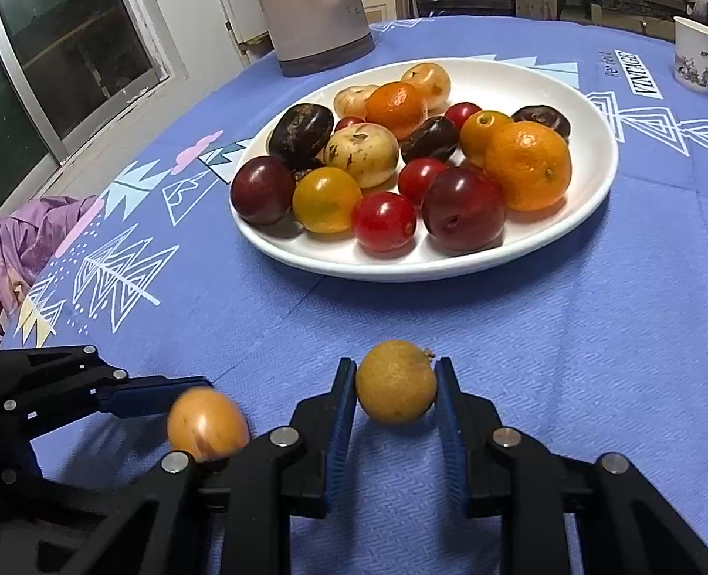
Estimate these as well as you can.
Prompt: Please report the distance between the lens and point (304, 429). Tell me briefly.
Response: Along the camera's viewing axis, point (304, 429) is 8.6cm out.

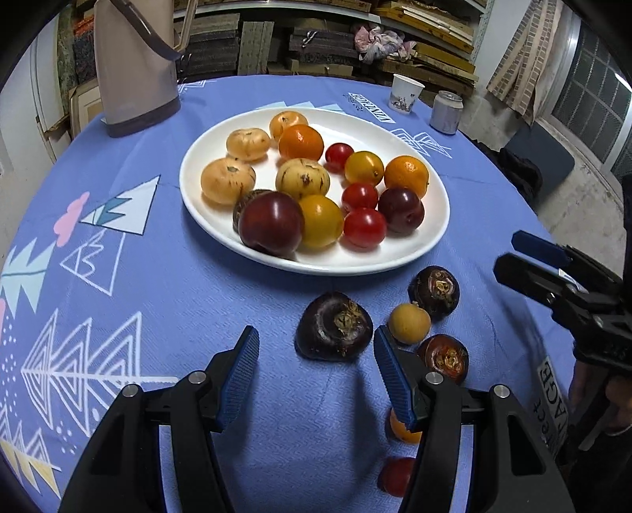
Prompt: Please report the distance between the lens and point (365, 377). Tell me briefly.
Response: Along the camera's viewing axis, point (365, 377) is 14.2cm out.

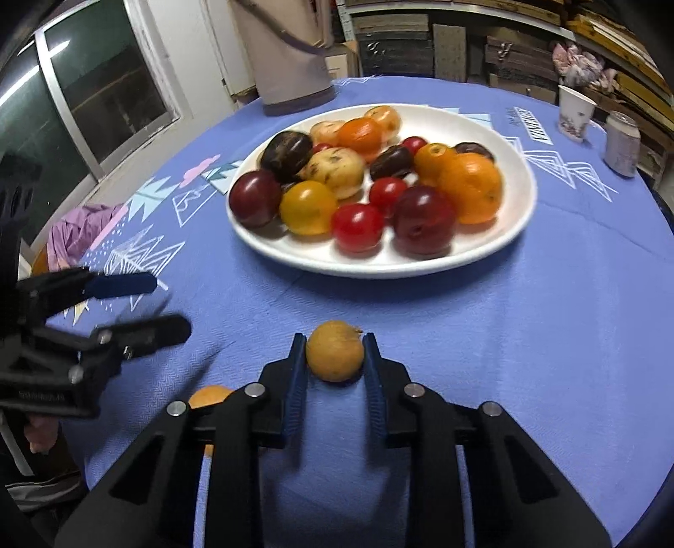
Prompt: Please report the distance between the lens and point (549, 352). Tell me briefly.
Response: Along the camera's viewing axis, point (549, 352) is 10.3cm out.

